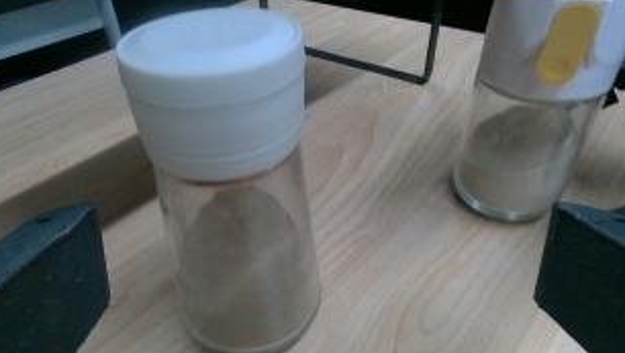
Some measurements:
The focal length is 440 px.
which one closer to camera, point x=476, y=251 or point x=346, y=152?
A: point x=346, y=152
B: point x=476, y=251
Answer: B: point x=476, y=251
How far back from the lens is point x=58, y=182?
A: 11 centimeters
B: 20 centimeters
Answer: B: 20 centimeters
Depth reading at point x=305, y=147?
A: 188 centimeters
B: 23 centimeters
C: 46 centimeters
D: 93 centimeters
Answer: B: 23 centimeters
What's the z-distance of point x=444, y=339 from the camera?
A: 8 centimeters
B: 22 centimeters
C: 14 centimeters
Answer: C: 14 centimeters
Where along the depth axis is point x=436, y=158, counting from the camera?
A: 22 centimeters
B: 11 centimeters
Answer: A: 22 centimeters
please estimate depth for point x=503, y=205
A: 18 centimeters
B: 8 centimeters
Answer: A: 18 centimeters
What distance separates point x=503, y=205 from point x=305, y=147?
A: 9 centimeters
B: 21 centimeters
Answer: A: 9 centimeters
